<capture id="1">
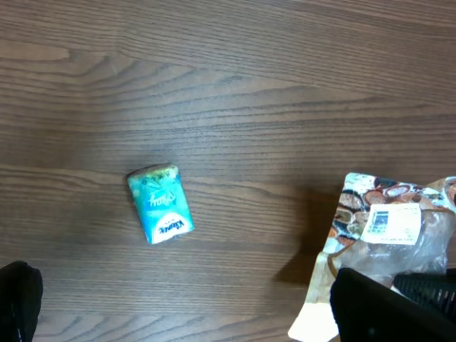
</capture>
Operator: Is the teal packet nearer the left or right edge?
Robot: left
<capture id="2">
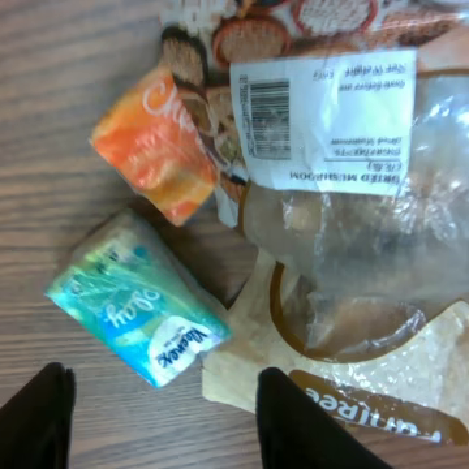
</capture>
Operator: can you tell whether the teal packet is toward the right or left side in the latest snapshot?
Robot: left
